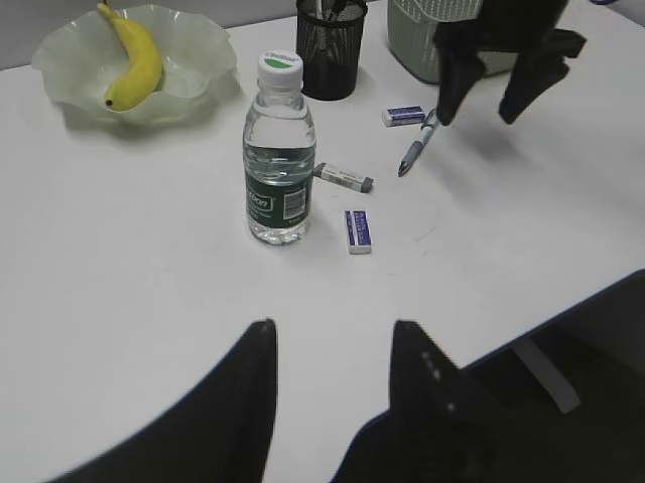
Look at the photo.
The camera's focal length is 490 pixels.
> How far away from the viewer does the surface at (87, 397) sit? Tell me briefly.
I'd say 34.6 cm.
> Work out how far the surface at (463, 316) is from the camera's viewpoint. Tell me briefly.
Approximately 41.2 cm.
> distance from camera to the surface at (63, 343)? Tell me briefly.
Around 37.2 cm.
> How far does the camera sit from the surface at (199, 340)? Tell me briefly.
It's roughly 38.1 cm from the lens.
